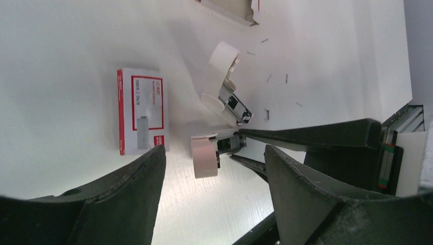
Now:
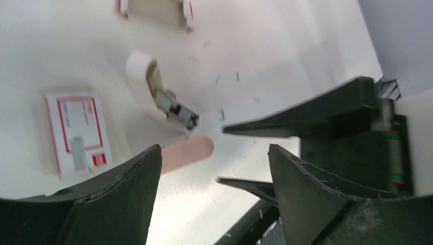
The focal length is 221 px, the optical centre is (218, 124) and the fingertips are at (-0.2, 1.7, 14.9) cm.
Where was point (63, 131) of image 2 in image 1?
[132, 107]
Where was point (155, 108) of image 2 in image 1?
[217, 98]
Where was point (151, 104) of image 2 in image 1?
[215, 94]
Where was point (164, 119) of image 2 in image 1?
[220, 111]
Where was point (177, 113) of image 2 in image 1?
[233, 106]
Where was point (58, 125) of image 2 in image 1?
[128, 101]
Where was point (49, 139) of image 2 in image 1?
[115, 113]
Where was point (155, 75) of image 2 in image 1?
[233, 67]
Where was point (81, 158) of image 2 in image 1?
[145, 137]
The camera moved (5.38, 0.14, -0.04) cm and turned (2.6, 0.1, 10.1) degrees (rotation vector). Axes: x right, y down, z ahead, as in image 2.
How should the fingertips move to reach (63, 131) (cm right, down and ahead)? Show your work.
Same point in image 1: (132, 107)
Lens distortion: small
Without the rotation = (132, 107) rotated by (-2.6, -0.1, -10.1) degrees = (131, 132)
Parallax in x = 131 - 63 = 68 px
Pixels from centre = 131 - 218 = -87 px
Depth = (focal length · move right - pixels from centre · move ahead) / parallax = (221 · 5.38 - (-87) · (-0.04)) / 68 = (1188.98 - 3.48) / 68 = 1185.5 / 68 = 17.4 cm
Right of the camera ≈ -12.4 cm
Down from the camera ≈ 0.6 cm
Offset = (right, down, depth) - fingertips = (-12.4, 0.6, 17.4) - (-0.2, 1.7, 14.9) = (-12.2, -1.1, 2.5) cm
Between the fingers? no
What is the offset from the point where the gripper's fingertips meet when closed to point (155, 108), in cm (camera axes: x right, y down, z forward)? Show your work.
Same point in image 1: (217, 98)
Lens distortion: small
Without the rotation = (217, 98) rotated by (-2.6, -0.1, -10.1) degrees = (213, 109)
Parallax in x = 213 - 155 = 58 px
Pixels from centre = 213 - 218 = -5 px
Depth = (focal length · move right - pixels from centre · move ahead) / parallax = (221 · 5.38 - (-5) · (-0.04)) / 58 = (1188.98 - 0.2) / 58 = 1188.78 / 58 = 20.5 cm
Right of the camera = (x - centre x) · depth / focal length = (155 - 218) · 20.5 / 221 = -5.8 cm
Down from the camera = (y - centre y) · depth / focal length = (108 - 124) · 20.5 / 221 = -1.5 cm
Offset = (right, down, depth) - fingertips = (-5.8, -1.5, 20.5) - (-0.2, 1.7, 14.9) = (-5.6, -3.2, 5.6) cm
Between the fingers? no
